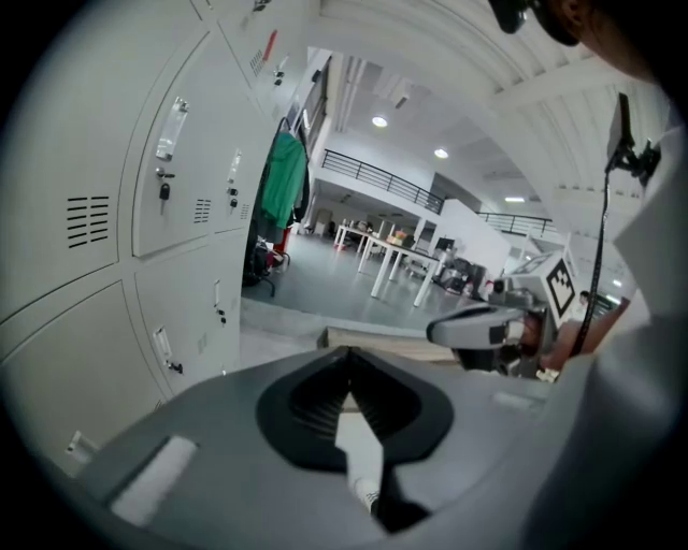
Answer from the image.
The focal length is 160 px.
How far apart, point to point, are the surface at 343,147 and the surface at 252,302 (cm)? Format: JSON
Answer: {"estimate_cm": 670.6}
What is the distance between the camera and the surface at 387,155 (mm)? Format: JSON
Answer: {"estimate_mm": 5874}
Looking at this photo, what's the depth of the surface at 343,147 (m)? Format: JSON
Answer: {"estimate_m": 5.577}
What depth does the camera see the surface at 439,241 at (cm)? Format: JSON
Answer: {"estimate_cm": 638.9}
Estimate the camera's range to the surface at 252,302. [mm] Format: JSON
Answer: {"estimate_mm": 1266}
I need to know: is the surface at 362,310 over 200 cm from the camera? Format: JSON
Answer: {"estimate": false}
